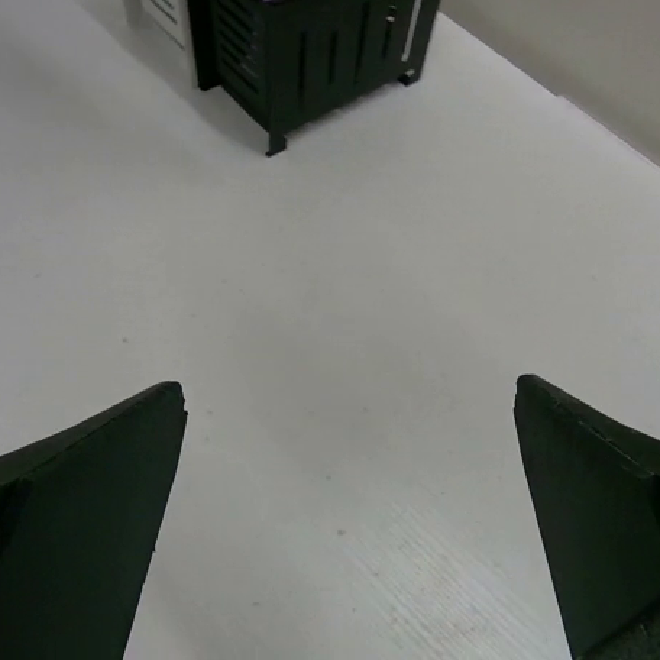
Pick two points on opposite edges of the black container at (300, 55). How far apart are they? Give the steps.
True size ≈ 20.6 cm
Edge pixels: (197, 60), (423, 60)
Size in pixels = 423 - 197 = 226 px
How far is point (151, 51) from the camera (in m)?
0.54
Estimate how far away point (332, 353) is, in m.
0.41
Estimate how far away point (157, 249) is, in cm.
43.4
